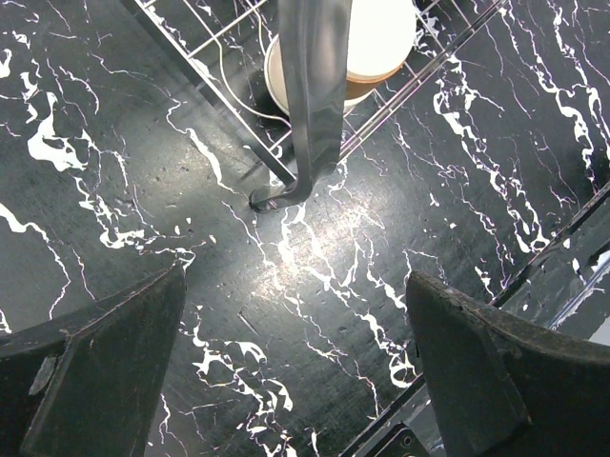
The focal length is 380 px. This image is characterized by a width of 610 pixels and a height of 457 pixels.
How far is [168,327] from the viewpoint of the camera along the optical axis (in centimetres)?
13.0

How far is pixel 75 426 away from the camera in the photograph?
7.7cm

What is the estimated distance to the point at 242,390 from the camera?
31.5 centimetres

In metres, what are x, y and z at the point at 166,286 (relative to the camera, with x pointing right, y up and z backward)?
(-0.045, -0.019, -0.127)

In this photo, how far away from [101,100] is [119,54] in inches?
1.50

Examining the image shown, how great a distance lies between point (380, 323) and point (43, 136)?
0.318 metres

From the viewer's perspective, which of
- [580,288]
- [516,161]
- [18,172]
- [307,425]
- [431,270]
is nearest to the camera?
[18,172]

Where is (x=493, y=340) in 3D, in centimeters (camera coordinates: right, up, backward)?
(4.4, -2.4, -8.3)

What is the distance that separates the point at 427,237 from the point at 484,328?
0.296 m

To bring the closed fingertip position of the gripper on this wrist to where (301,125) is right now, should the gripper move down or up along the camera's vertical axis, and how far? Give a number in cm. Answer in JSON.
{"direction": "up", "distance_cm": 5.5}

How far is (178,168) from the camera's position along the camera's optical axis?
0.972 ft

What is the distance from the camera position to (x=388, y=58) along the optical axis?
0.665ft

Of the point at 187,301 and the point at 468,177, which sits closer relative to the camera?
the point at 187,301

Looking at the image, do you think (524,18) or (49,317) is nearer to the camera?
(49,317)

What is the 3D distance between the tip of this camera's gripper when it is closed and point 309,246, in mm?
183

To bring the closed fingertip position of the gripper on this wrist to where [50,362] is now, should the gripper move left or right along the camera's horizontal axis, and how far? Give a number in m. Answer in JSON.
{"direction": "left", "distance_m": 0.044}

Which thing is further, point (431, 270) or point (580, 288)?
point (580, 288)

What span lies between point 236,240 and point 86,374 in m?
0.232

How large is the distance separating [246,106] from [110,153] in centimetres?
11.4

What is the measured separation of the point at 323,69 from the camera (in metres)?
0.107

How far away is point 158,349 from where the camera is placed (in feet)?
0.397

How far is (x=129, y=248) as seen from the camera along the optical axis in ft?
0.938

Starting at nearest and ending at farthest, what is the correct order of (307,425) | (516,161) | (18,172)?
(18,172) < (307,425) < (516,161)

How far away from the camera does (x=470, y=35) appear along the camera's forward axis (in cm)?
38.3

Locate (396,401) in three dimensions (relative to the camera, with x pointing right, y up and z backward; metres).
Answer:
(0.096, -0.167, -0.363)

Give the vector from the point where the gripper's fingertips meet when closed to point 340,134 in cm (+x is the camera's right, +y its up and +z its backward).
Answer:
(1.9, 5.8, -0.3)

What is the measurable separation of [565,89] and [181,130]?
431 mm
